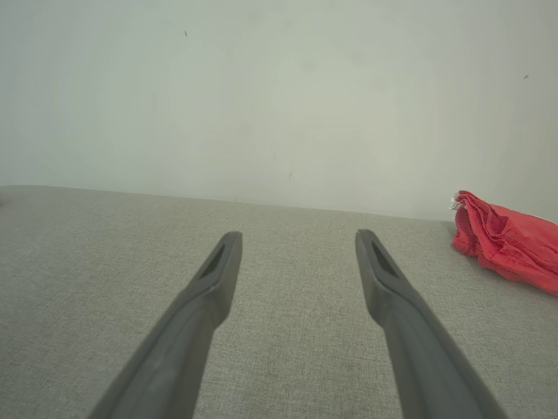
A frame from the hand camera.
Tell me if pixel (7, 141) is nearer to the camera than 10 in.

No.

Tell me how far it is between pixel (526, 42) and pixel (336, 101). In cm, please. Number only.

29.8

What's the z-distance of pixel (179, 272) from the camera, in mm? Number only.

281

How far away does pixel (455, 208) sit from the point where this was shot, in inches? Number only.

14.2

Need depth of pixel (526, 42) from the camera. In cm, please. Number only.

39.3

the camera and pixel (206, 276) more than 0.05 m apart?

Yes.

